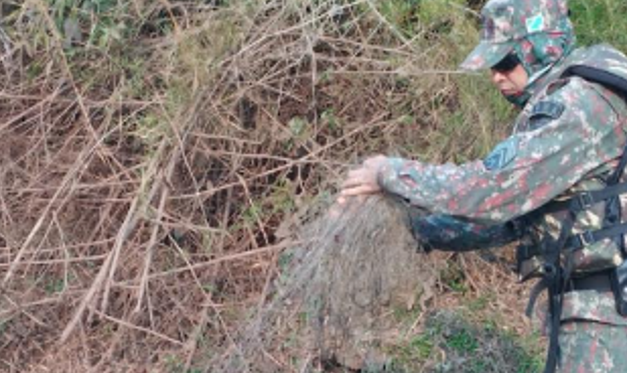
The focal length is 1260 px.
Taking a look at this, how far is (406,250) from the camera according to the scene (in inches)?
168

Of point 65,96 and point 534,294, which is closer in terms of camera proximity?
point 534,294

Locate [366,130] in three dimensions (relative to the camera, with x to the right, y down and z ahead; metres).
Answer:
(0.31, -0.33, 7.51)

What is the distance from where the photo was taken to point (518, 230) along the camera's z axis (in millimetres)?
3831

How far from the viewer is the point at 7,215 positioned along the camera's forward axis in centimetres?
773

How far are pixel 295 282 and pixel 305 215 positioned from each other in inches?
97.8

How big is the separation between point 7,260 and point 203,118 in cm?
157

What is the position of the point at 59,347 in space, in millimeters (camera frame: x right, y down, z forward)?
(-1554, 989, 7735)

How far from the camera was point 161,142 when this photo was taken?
288 inches

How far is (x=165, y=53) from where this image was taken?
7401 millimetres

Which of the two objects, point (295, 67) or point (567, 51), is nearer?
point (567, 51)

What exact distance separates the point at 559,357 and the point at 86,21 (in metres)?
4.81

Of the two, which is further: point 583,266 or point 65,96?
point 65,96

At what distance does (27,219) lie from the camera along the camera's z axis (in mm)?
7864

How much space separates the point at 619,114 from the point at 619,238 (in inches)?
13.3

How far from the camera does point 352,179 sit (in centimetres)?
366

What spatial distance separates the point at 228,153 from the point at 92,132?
828 mm

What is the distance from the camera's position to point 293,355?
6402 millimetres

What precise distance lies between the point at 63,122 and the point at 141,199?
3.17 feet

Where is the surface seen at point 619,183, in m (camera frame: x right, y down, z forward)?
(0.85, -0.01, 3.47)

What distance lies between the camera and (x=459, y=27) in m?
7.37
